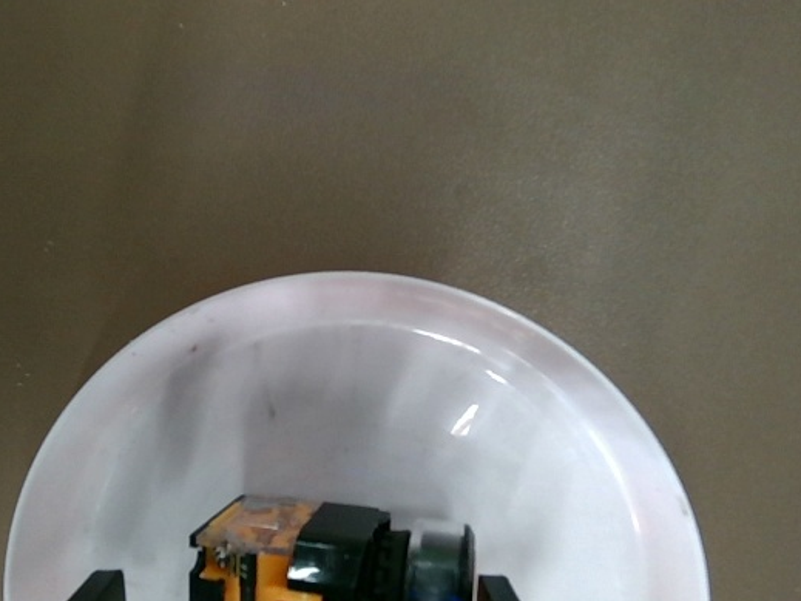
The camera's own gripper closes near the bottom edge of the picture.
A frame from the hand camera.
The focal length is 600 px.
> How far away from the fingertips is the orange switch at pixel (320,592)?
1.1 inches.
